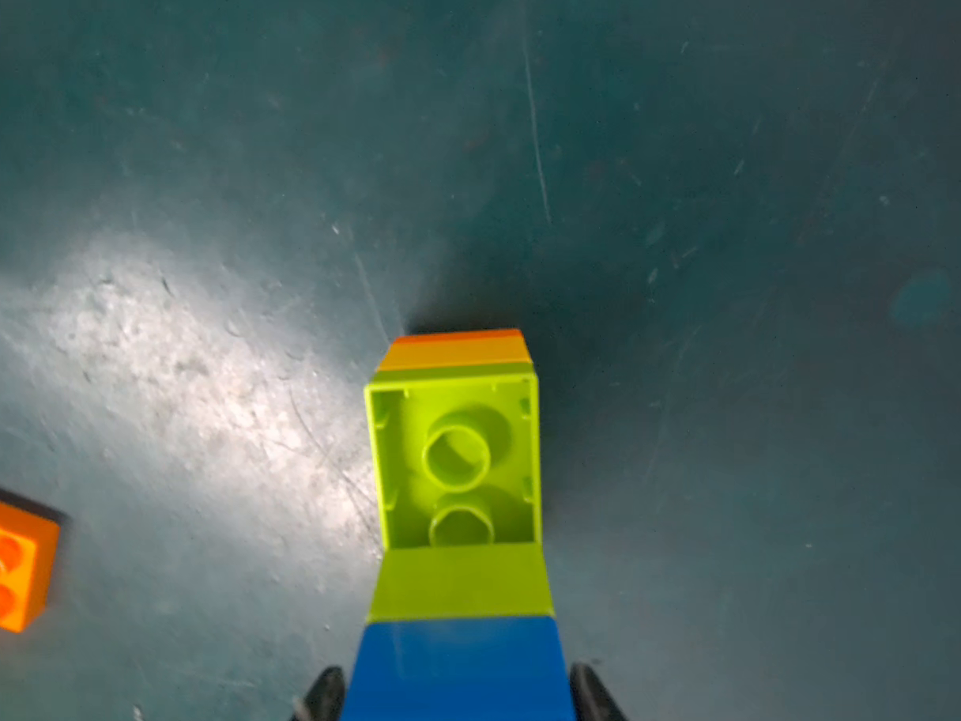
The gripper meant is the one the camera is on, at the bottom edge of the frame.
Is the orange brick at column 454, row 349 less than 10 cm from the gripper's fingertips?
yes
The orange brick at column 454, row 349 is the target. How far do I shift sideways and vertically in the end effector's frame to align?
right 0.1 cm, up 4.3 cm
